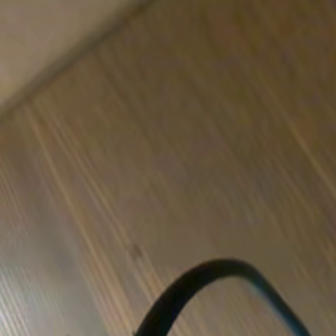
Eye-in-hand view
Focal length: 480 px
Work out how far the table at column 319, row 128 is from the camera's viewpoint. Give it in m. About 0.21 metres.
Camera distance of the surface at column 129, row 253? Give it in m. About 0.23 metres.
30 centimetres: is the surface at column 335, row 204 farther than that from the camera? No.
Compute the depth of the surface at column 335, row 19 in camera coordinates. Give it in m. About 0.21 metres.
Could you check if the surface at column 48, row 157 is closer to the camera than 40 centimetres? Yes.
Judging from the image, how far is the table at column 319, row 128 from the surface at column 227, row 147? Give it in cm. About 4 centimetres.
